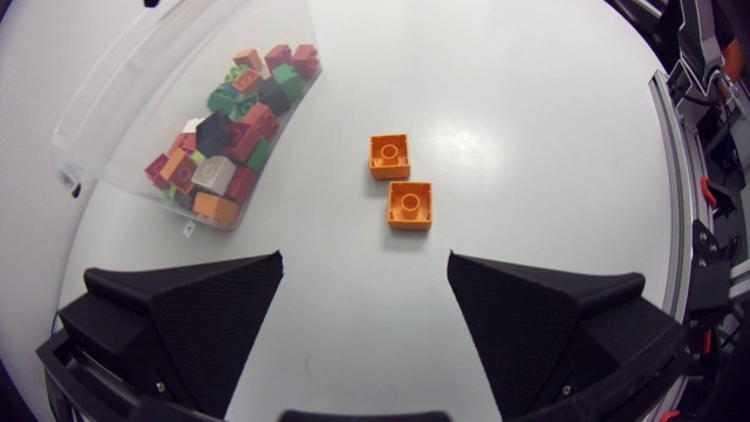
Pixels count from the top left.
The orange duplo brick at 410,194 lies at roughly 8 inches from the camera.
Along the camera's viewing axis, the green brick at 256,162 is 9 inches out.
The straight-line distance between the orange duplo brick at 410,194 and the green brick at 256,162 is 6 inches.
